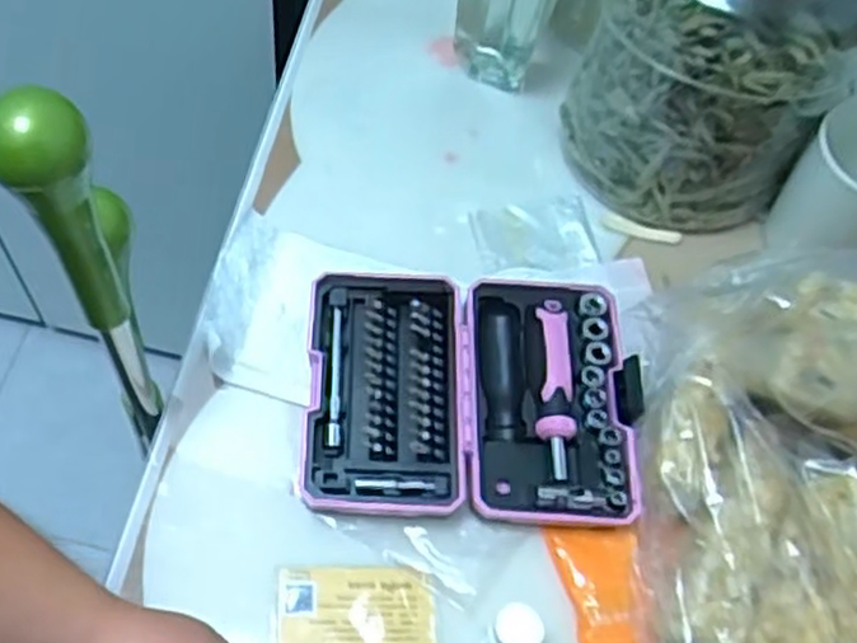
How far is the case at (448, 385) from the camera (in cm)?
52.6
